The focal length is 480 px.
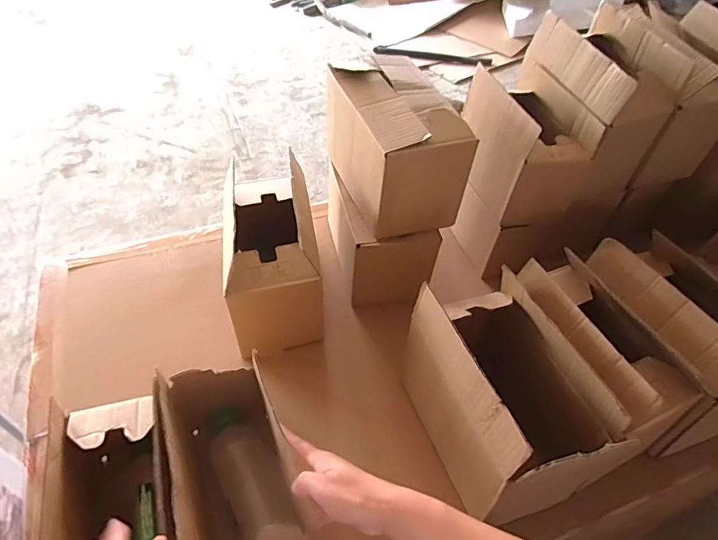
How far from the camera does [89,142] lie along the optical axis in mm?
2518

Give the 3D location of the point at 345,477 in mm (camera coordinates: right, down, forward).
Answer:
(-12, 188, 432)

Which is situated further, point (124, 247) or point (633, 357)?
point (124, 247)

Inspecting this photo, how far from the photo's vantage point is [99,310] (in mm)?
792

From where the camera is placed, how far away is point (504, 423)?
1.530ft

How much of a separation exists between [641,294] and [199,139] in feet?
8.051

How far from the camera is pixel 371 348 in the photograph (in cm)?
77.0

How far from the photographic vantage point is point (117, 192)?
2264mm

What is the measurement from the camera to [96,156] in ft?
7.994

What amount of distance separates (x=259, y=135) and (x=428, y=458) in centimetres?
226.3

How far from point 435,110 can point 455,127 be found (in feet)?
0.119

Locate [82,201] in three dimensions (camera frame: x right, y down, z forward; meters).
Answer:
(-1.281, -0.318, 2.210)

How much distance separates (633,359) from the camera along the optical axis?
0.621 metres

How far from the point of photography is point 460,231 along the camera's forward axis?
94.6 cm

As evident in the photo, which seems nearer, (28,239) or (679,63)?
(679,63)

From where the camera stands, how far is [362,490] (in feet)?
1.385

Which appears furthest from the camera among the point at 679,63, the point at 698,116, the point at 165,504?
the point at 698,116

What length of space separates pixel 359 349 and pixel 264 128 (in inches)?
84.50

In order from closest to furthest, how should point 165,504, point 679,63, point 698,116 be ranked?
point 165,504 → point 679,63 → point 698,116

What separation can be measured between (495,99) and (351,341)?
1.448 ft

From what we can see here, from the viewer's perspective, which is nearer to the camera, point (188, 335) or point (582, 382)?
point (582, 382)

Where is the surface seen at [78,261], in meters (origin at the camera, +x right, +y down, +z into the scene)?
(-0.511, -0.016, 0.868)

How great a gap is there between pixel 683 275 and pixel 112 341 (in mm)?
857
